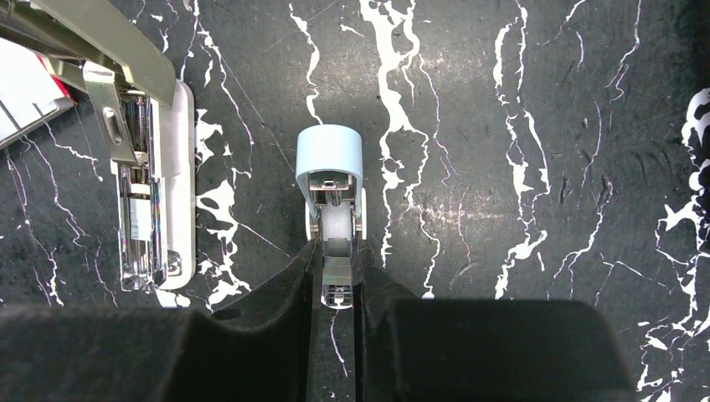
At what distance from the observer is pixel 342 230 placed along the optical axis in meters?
0.16

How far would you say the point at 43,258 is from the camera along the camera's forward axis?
0.19 meters

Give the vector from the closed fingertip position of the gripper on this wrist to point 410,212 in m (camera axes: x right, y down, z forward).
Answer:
(0.036, -0.014, 0.039)

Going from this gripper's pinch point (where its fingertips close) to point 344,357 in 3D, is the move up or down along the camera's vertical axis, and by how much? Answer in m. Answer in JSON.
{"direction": "down", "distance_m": 0.070}

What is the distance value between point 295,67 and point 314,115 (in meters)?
0.02

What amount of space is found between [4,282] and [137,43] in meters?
0.17

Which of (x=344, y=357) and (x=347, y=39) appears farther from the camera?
(x=344, y=357)

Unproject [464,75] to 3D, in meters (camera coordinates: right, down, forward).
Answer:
(0.052, -0.061, 0.172)

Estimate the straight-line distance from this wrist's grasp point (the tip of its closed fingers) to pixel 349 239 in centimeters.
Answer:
1.7

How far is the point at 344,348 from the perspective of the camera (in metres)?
0.21

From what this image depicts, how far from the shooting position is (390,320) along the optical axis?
35 millimetres

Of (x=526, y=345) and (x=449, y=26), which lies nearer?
(x=526, y=345)

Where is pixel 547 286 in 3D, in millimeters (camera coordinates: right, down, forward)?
(106, 45, 199)

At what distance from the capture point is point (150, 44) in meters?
0.13

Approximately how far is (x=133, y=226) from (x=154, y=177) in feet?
0.08

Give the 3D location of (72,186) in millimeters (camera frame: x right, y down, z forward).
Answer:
(-145, -9, 183)

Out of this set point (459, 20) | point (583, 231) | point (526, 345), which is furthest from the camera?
point (583, 231)

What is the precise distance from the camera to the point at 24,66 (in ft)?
0.52

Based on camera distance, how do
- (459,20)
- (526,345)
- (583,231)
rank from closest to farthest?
(526,345)
(459,20)
(583,231)

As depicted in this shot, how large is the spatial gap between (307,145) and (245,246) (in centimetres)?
9.8

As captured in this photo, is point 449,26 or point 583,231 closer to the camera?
point 449,26

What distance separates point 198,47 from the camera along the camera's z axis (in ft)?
0.55

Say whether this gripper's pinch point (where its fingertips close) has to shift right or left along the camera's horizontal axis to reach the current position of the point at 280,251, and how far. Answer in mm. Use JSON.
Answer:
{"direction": "left", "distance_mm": 32}

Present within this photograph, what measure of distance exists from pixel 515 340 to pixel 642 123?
0.20 m

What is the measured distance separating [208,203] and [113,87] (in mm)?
72

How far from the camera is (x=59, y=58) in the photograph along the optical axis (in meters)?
0.12

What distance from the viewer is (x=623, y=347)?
209 mm
